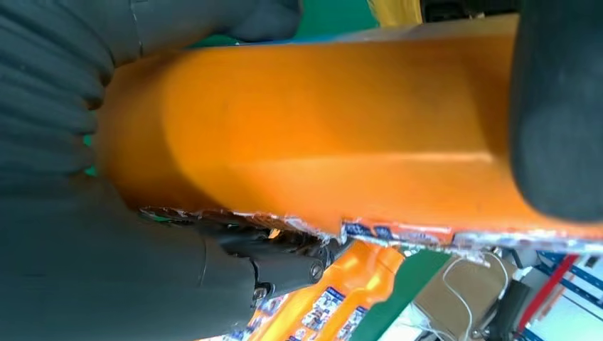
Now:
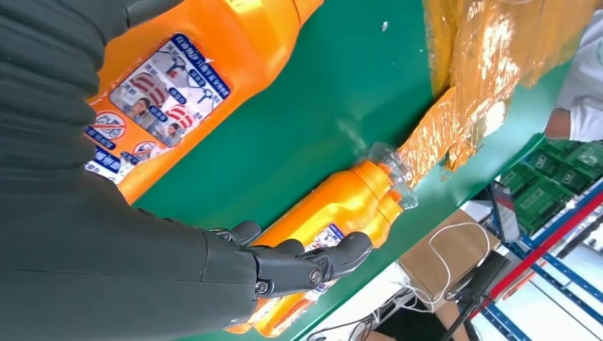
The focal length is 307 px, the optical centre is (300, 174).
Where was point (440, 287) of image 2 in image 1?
[463, 327]
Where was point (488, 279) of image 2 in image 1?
[513, 312]
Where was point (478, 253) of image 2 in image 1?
[497, 284]
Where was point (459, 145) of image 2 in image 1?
hidden
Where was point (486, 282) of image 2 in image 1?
[512, 316]
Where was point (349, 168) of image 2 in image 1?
hidden
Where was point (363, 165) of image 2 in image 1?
hidden
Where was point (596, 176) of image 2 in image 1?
out of view
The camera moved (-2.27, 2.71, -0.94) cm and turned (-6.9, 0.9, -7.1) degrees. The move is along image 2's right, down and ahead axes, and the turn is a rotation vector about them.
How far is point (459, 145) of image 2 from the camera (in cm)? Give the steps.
Same point in image 1: hidden, so can't triangulate
Depth ≈ 51.5 cm
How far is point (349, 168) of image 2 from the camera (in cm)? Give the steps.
Same point in image 1: hidden, so can't triangulate
Depth ≈ 40.1 cm
